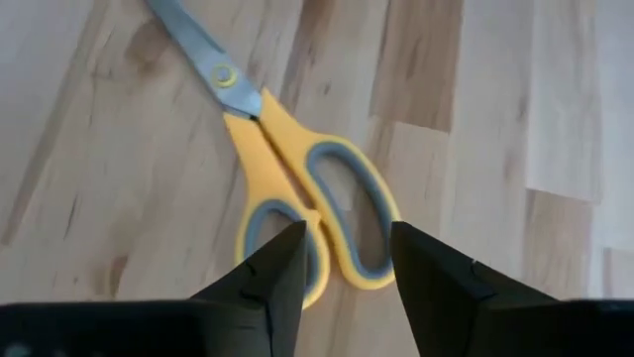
(1) What distance separates the orange-handled scissors at x=296, y=207 from the camera, in metres? Leave out the unit.
Solution: 0.136
(2) Please compare point x=192, y=262 and point x=62, y=317 and say which is nearer to the camera.
Solution: point x=62, y=317
(3) Work out how far point x=148, y=253 is from the camera's viewpoint. Answer in metres. Leave out the unit.
Solution: 0.130
(4) Tell me the distance from the viewpoint to point x=314, y=259. Answer in metres. Leave out the unit.
Solution: 0.135
(5) Point x=346, y=175 or point x=444, y=34: which one is nearer the camera?
Solution: point x=346, y=175
(6) How far off is point x=246, y=221 from whoever took this picture, in metres? Leave out the unit.
Solution: 0.138
(7) how far apart point x=346, y=175 and the orange-handled scissors at x=296, y=207
Answer in metres. Leave out the unit.
Solution: 0.029
(8) What's the as-the-crow-flies distance from point x=314, y=259 to point x=62, y=317, in metres? Leave out the unit.
Solution: 0.106
